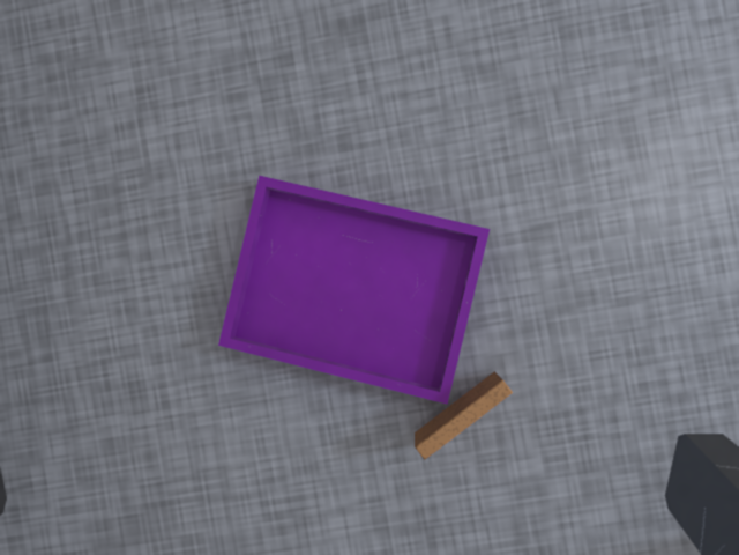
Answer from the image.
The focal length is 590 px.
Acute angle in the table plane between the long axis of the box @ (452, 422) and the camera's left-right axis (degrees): 38
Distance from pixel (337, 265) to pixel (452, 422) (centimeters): 13.7
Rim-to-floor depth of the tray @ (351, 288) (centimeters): 1.4
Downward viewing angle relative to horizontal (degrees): 86
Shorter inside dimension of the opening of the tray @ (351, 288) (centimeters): 11.2
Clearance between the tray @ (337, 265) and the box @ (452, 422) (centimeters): 0.6
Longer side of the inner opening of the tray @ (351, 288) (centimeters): 15.5
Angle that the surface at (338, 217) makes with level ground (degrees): 0
